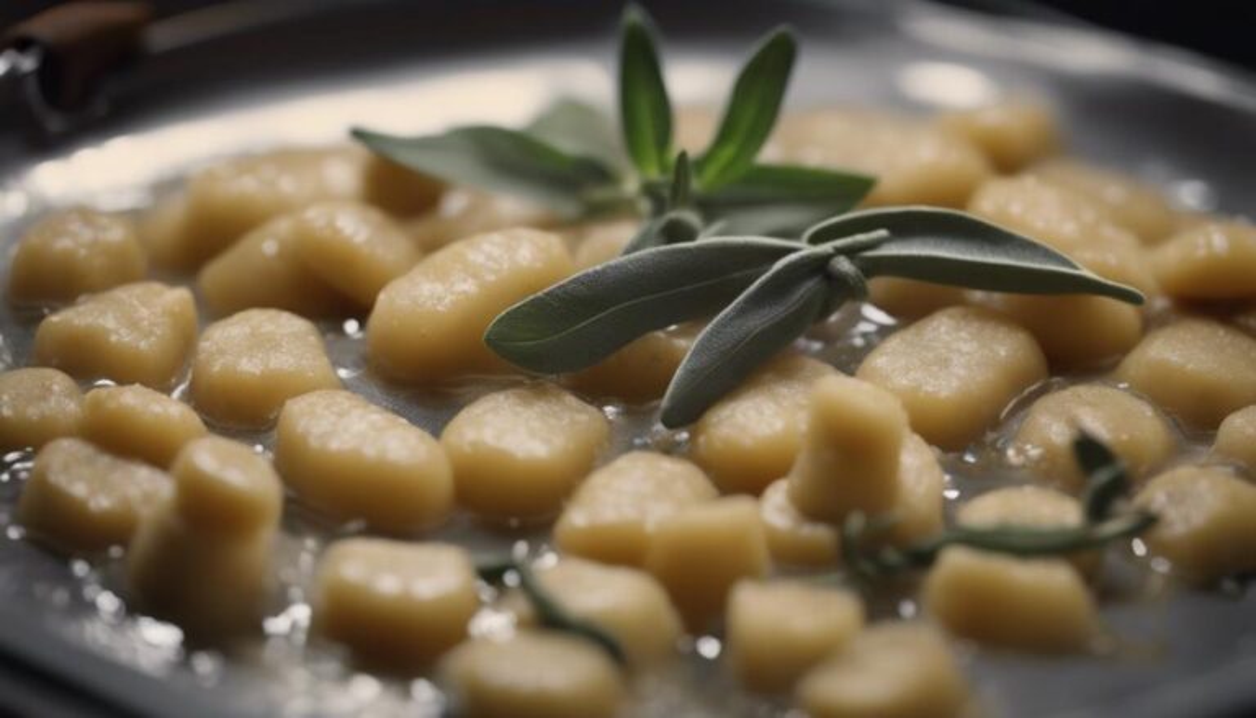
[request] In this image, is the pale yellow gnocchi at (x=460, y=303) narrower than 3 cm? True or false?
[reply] true
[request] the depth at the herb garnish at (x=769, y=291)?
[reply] roughly 34.6 cm
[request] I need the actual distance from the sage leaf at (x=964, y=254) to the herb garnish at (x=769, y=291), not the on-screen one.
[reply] roughly 2.7 cm
